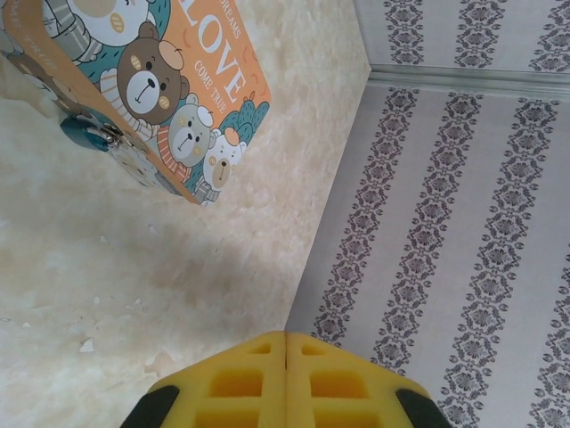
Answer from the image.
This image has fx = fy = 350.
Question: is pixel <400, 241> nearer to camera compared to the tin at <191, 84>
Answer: No

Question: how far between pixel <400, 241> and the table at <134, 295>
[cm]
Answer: About 56.2 centimetres

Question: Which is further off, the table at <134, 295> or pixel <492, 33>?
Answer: Pixel <492, 33>

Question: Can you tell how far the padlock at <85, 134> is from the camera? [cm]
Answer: About 23.4 centimetres

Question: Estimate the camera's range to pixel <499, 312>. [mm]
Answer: About 637 millimetres

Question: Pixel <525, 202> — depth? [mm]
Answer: About 665 millimetres

